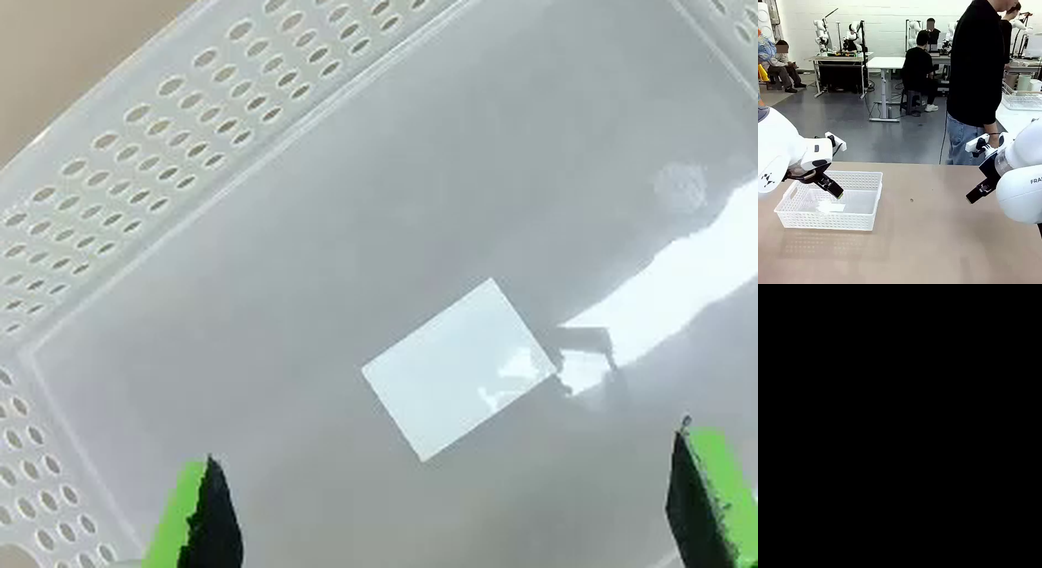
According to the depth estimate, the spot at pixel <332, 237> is 25.5 centimetres from the camera.
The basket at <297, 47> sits 22.5 centimetres from the camera.
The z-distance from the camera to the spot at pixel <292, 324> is 25.6 centimetres.
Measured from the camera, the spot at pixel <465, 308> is 24.5 centimetres away.
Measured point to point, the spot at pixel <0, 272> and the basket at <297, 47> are 11.5 centimetres apart.
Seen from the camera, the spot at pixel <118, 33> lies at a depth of 27.7 centimetres.
